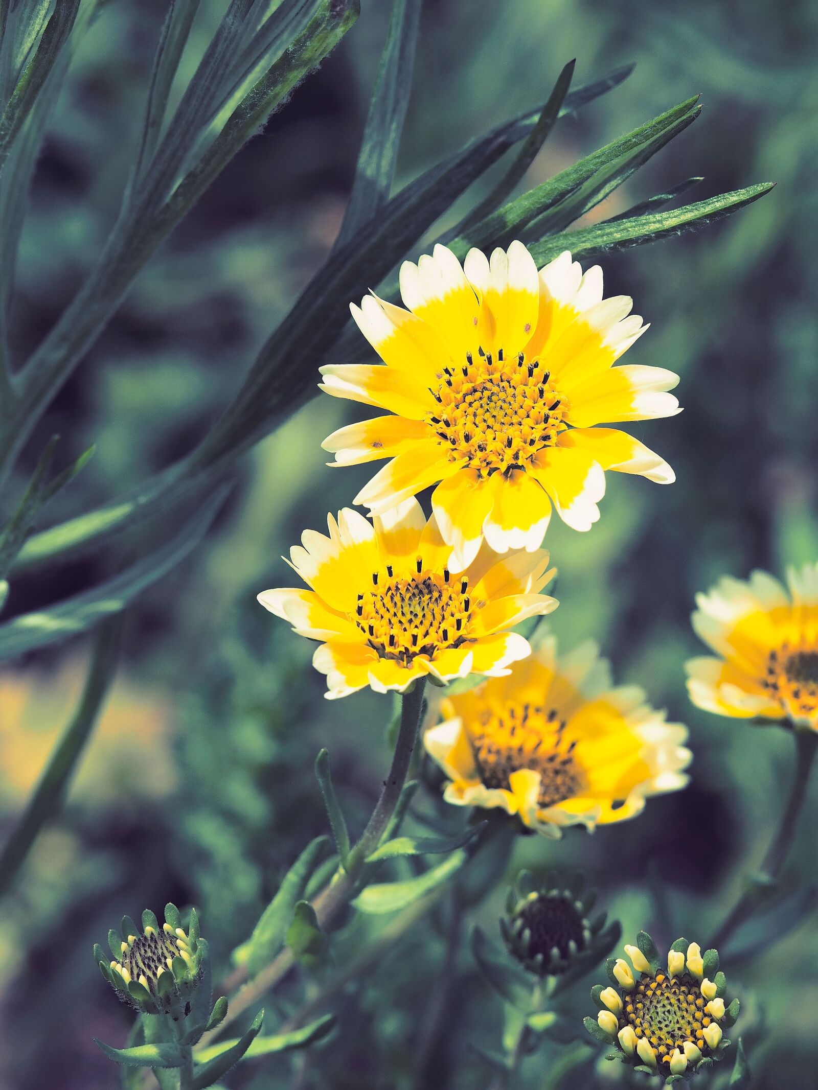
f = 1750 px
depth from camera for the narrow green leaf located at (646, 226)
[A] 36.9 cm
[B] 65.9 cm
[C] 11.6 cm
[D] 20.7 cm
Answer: [D] 20.7 cm
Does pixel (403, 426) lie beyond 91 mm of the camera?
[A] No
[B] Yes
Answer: [B] Yes
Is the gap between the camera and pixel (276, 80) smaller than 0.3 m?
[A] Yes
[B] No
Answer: [A] Yes
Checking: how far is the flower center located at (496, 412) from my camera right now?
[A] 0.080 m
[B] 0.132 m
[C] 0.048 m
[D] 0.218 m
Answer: [D] 0.218 m
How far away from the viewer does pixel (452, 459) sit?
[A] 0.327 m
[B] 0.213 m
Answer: [B] 0.213 m
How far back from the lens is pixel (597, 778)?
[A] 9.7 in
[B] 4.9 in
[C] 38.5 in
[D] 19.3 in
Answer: [A] 9.7 in
